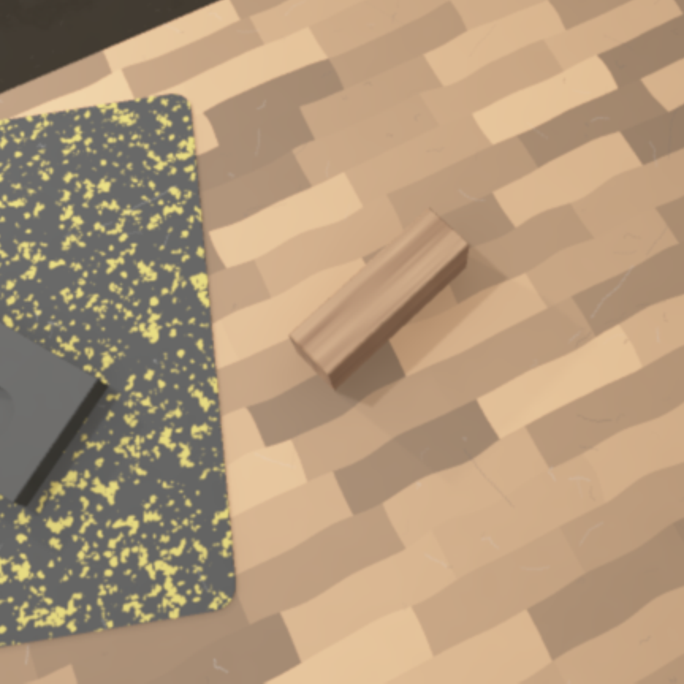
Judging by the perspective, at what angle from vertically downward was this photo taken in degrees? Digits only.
18
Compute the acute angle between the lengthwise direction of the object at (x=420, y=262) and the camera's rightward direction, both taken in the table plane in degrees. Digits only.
43
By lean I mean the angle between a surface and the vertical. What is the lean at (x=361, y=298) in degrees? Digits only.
90
